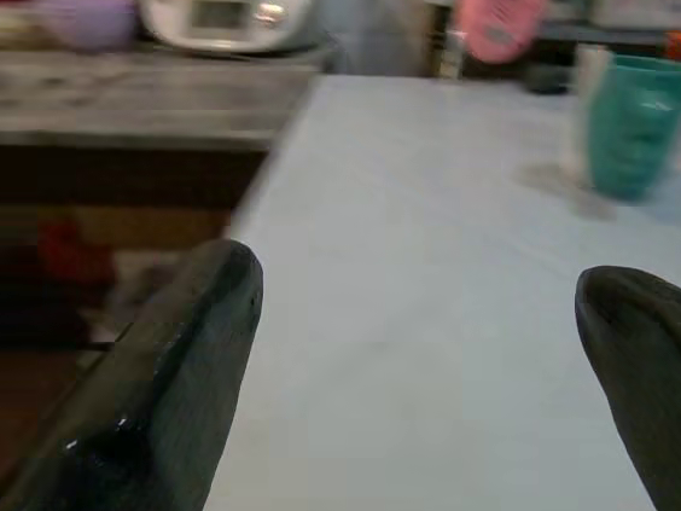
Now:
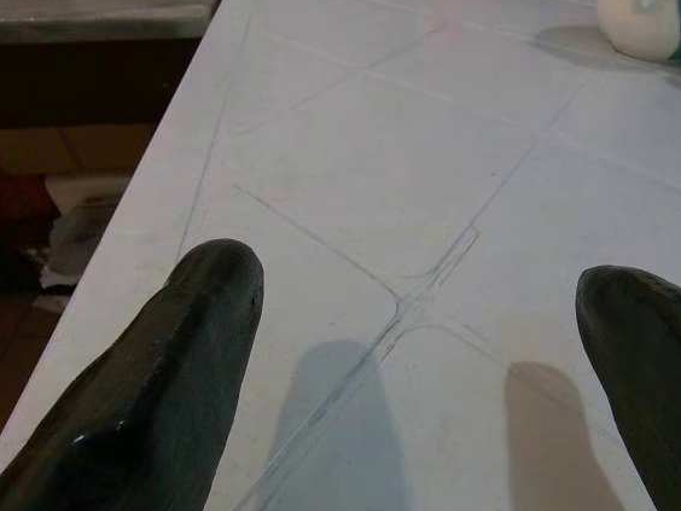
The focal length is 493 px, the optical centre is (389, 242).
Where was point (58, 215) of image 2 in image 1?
[120, 281]
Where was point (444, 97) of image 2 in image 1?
[434, 213]
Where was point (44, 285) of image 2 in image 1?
[97, 341]
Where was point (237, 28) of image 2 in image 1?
[293, 150]
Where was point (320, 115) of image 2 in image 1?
[341, 219]
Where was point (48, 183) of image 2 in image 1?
[117, 254]
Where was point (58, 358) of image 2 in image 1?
hidden
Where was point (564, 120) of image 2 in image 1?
[517, 236]
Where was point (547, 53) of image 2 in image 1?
[522, 186]
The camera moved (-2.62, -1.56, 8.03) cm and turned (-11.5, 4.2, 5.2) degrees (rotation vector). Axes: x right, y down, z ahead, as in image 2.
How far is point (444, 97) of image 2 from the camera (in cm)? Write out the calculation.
Match in image 1: (434, 213)
Lens distortion: small
With the camera's turn undone = (434, 213) rotated by (11.5, -4.2, -5.2) degrees = (391, 109)
Shift in x = 391 − 444 = -53 px
Pixels from centre = 391 − 389 = 2 px
Depth = (focal length × move right − pixels from centre × move ahead) / shift = (493 × (-2.62) − 2 × 8.03) / (-53) = (-1291.66 − 16.06) / (-53) = -1307.72 / (-53) = 24.7 cm
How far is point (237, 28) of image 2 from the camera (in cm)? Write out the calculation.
Match in image 1: (293, 150)
Lens distortion: small
With the camera's turn undone = (293, 150) rotated by (11.5, -4.2, -5.2) degrees = (235, 51)
Shift in y = 51 − 28 = 23 px
Pixels from centre = 51 − 242 = -191 px
Depth = (focal length × move down − pixels from centre × move ahead) / shift = (493 × (-1.56) − (-191) × 8.03) / 23 = (-769.08 − (-1533.73)) / 23 = 764.65 / 23 = 33.2 cm
